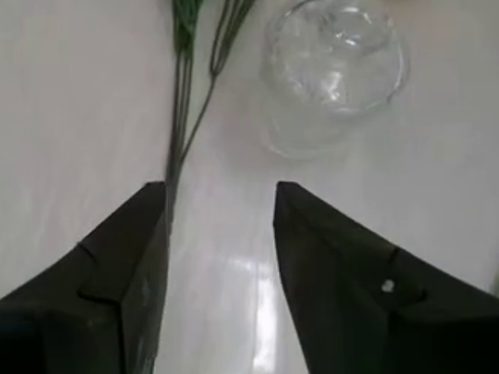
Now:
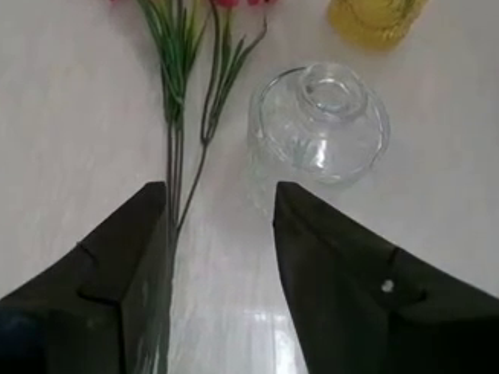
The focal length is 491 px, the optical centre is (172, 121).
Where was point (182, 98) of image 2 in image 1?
[193, 27]
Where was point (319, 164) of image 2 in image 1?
[335, 97]
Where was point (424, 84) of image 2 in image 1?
[442, 31]
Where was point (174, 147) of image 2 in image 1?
[182, 76]
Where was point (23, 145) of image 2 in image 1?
[27, 66]
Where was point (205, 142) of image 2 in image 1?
[214, 74]
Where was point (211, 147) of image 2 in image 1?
[220, 78]
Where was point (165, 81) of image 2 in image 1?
[176, 8]
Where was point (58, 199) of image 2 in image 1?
[61, 121]
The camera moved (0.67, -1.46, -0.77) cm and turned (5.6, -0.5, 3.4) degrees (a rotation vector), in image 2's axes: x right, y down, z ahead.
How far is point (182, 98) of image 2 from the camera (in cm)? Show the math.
Same point in image 1: (193, 27)
Lens distortion: small
Corrected for the turn = (193, 27) rotated by (-5.6, 0.5, -3.4) degrees = (193, 75)
Parallax in y = 75 - 98 = -23 px
Pixels from centre = 75 - 121 = -46 px
Depth = (focal length × move down - pixels from centre × move ahead) / parallax = (491 × (-1.46) - (-46) × (-0.77)) / (-23) = (-716.86 - 35.42) / (-23) = -752.28 / (-23) = 32.7 cm
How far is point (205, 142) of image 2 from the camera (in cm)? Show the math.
Same point in image 1: (214, 74)
Lens distortion: small
Corrected for the turn = (214, 74) rotated by (-5.6, 0.5, -3.4) degrees = (217, 120)
Parallax in y = 120 - 142 = -22 px
Pixels from centre = 120 - 121 = -1 px
Depth = (focal length × move down - pixels from centre × move ahead) / parallax = (491 × (-1.46) - (-1) × (-0.77)) / (-22) = (-716.86 - 0.77) / (-22) = -717.63 / (-22) = 32.6 cm
